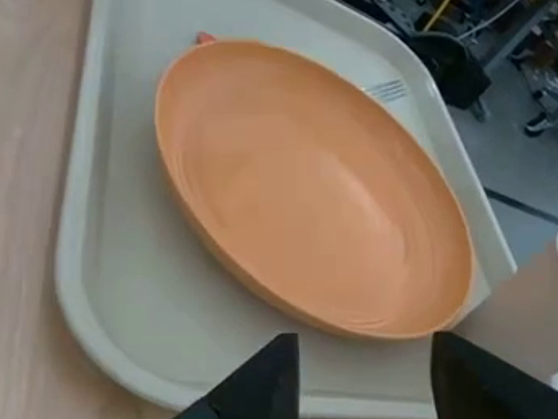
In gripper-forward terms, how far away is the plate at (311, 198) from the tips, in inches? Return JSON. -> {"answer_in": 10.0}
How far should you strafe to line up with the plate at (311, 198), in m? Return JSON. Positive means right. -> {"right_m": -0.012}
